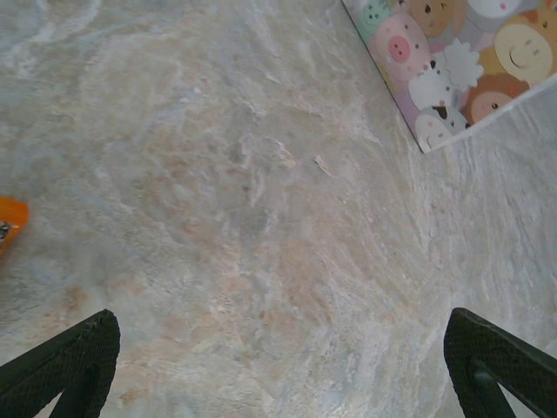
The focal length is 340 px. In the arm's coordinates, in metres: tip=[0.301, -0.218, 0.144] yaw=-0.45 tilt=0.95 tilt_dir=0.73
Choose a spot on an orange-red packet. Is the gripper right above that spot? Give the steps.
Orange-red packet: pixel (14, 212)
Spot straight below the gripper: (179, 337)
Gap right in the picture ≈ -0.097 m
Gap up in the picture ≈ 0.062 m
Picture right, in the arm's axes = (cos(yaw), sin(yaw)) = (cos(-0.45), sin(-0.45)) = (0.900, -0.435)
Picture up, in the arm's axes = (-sin(yaw), cos(yaw)) = (0.435, 0.900)
Move = gap right · picture right + gap up · picture up = -0.097 · (0.900, -0.435) + 0.062 · (0.435, 0.900) = (-0.060, 0.098) m
Target = tip + move = (0.301, -0.218) + (-0.060, 0.098) = (0.241, -0.120) m
Length of the move = √((-0.060)² + 0.098²) = 0.115 m
Lined up (within 0.02 m)? 0.115 ≥ 0.02, so no
